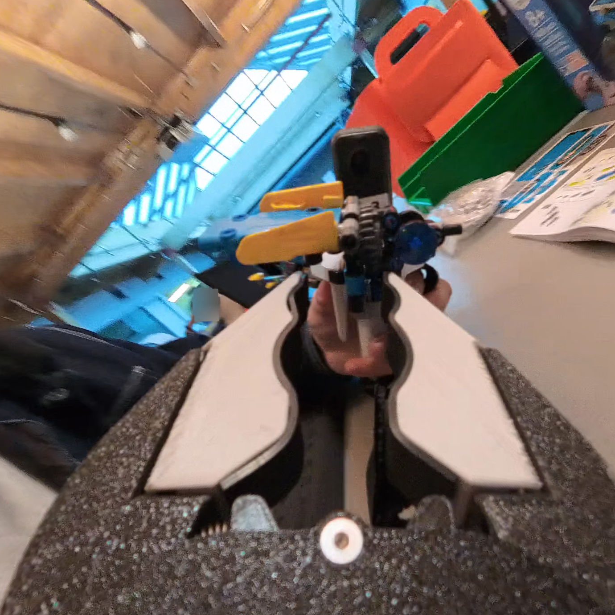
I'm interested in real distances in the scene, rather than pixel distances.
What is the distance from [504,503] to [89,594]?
6.3 cm

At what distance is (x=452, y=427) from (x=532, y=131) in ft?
2.064

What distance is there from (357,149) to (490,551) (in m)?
0.275

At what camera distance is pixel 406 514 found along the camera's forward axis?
21.4 cm

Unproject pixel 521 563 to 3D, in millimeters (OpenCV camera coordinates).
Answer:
(29, 35, 46)

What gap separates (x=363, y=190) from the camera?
28.8 cm

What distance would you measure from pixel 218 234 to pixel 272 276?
0.477m

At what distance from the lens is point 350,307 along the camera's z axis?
5.82 inches

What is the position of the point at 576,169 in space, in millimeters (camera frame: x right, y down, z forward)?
(311, -158, 382)

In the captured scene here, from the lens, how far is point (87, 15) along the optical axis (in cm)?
349.7

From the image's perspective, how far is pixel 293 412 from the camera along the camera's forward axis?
0.077m

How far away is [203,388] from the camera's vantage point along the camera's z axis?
0.085 metres

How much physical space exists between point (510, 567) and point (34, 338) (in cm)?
49.3

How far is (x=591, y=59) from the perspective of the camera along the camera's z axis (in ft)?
1.346

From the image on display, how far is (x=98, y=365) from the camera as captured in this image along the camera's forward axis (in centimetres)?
41.4

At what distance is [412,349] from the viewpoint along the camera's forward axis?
91 millimetres

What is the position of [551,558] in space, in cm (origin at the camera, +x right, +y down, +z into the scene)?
(3.6, 3.7, 4.9)
